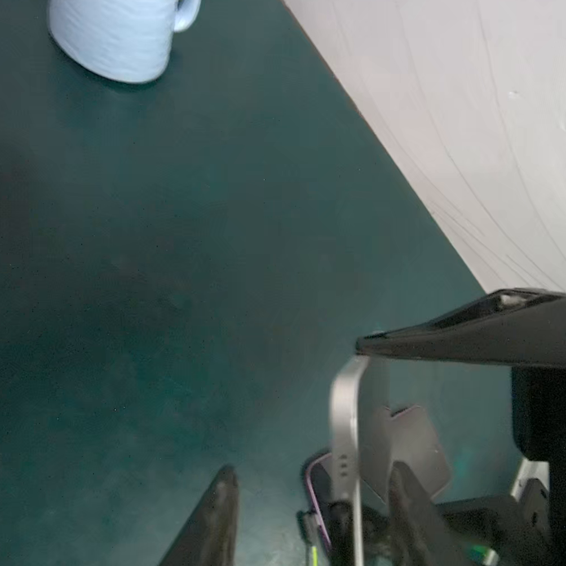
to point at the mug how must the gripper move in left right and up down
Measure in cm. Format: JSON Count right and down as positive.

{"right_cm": -15.6, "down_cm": -12.9}

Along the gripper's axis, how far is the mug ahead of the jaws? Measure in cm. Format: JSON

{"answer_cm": 29.9}

